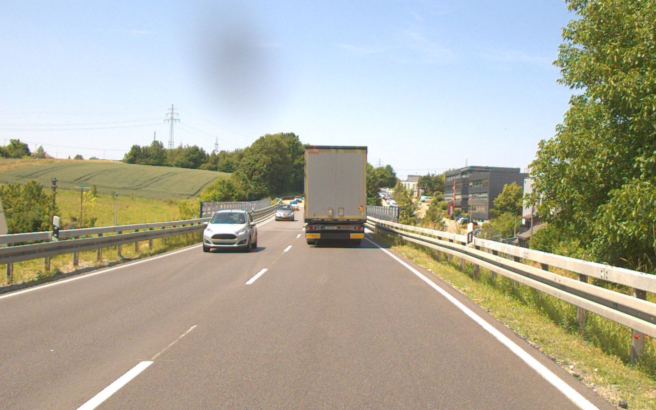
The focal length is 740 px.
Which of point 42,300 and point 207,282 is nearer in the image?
point 42,300

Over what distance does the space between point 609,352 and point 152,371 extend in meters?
5.12

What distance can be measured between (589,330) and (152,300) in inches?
280

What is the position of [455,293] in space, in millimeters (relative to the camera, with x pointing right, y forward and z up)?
(2410, 13758, -1598)

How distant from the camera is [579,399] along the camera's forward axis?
19.5 feet

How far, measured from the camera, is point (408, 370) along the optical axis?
7123mm

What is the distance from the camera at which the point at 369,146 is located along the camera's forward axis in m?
29.2

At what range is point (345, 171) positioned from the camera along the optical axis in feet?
96.2

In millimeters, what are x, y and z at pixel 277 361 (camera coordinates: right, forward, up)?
(-513, 7523, -1518)

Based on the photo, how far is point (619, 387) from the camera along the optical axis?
6.58 metres

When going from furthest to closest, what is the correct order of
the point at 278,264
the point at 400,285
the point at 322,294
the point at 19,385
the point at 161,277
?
the point at 278,264
the point at 161,277
the point at 400,285
the point at 322,294
the point at 19,385

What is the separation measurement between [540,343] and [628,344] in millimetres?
998

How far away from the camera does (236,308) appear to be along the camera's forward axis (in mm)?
11652

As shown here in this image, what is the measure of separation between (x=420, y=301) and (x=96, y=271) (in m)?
8.93

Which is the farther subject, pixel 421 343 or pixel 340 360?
pixel 421 343

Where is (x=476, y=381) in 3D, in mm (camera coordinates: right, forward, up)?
(1355, 6639, -1536)

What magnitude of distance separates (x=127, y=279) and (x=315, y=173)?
543 inches

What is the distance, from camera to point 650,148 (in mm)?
18546

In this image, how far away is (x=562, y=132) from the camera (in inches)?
855

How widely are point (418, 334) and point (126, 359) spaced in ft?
11.8

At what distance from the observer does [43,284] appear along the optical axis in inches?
604

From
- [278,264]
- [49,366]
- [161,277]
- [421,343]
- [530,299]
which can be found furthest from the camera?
[278,264]

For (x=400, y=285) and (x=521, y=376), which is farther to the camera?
(x=400, y=285)
